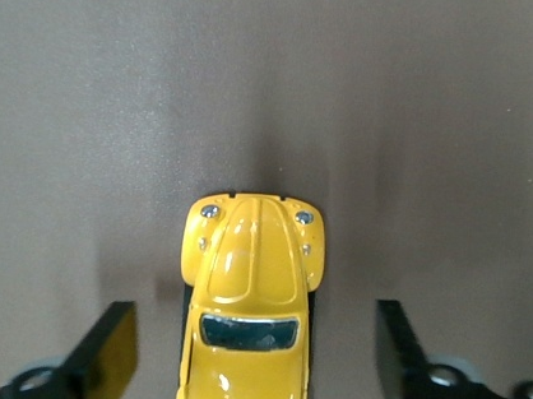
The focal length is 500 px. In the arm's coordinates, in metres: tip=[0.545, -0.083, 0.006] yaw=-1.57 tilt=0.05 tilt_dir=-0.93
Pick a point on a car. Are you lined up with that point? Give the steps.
Car: pixel (254, 343)
Going straight down, the gripper lands at: (256, 317)
Gap right in the image ≈ 0.000 m
Gap up in the image ≈ 0.000 m
Image right, in the arm's axes = (cos(yaw), sin(yaw)) = (cos(-1.57), sin(-1.57)) = (0.001, -1.000)
Image up, in the arm's axes = (-sin(yaw), cos(yaw)) = (1.000, 0.001)
Move = gap right × image right + gap up × image up = 0.000 × (0.001, -1.000) + 0.000 × (1.000, 0.001) = (0.000, 0.000) m
New position = tip + move = (0.545, -0.083) + (0.000, 0.000) = (0.545, -0.083) m
Distance to move = √(0.000² + 0.000²) = 0.000 m
Lined up (within 0.02 m)? 0.000 < 0.02, so yes
